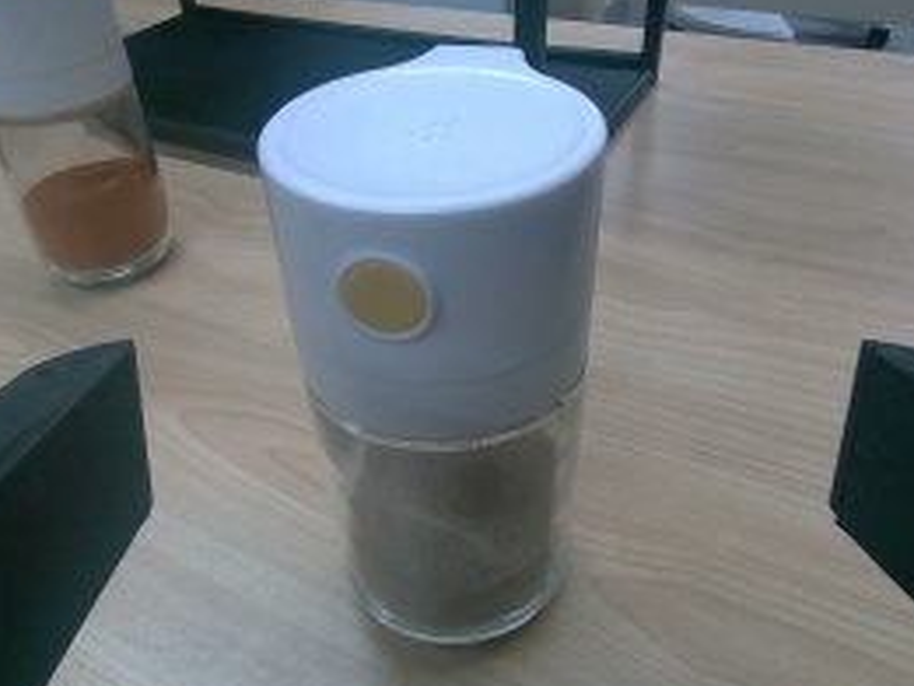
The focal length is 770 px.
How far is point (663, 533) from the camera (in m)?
0.223
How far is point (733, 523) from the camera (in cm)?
22.4
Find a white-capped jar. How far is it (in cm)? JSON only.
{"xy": [442, 334], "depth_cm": 12.1}
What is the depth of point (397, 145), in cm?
12.4
